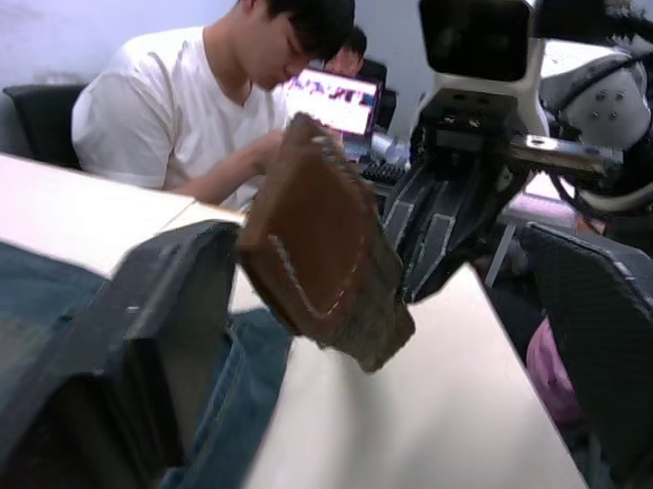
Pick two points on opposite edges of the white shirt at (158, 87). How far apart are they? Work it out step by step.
Actual size ≈ 26.3 cm
Edge pixels: (131, 40), (207, 171)
Apparent size = √((207 − 131)² + (171 − 40)²) = 151 px
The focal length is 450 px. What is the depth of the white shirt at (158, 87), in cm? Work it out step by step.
Distance = focal length × actual size ÷ apparent size = 450 × 26.3 ÷ 151 = 78.4 cm
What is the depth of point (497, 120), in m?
0.175
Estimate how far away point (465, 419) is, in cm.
33.4
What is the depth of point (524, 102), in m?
0.180
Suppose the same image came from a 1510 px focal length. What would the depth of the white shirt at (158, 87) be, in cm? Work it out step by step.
Distance = focal length × actual size ÷ apparent size = 1510 × 26.3 ÷ 151 = 263.0 cm
